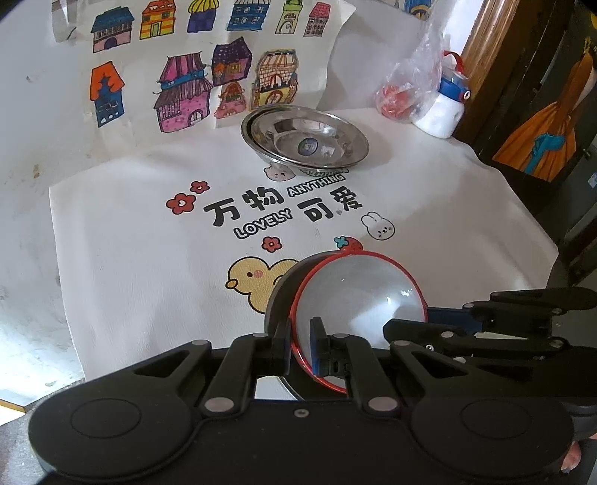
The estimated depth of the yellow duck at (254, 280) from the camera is 23.9 cm.
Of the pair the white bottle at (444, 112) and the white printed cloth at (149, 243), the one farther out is the white bottle.
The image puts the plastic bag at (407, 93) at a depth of 43.5 cm.
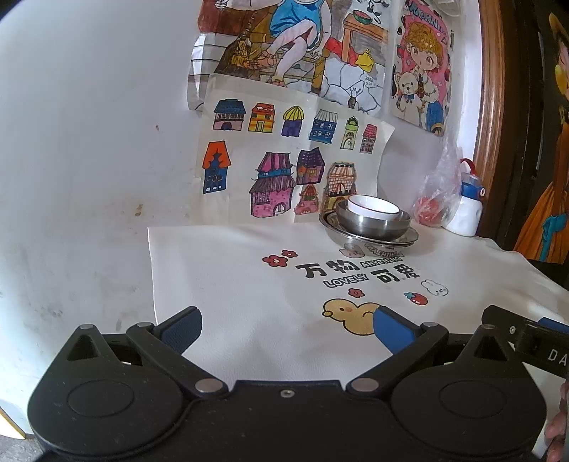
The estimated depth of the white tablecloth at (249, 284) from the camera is 27.5 cm.
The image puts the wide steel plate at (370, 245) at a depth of 37.3 cm.
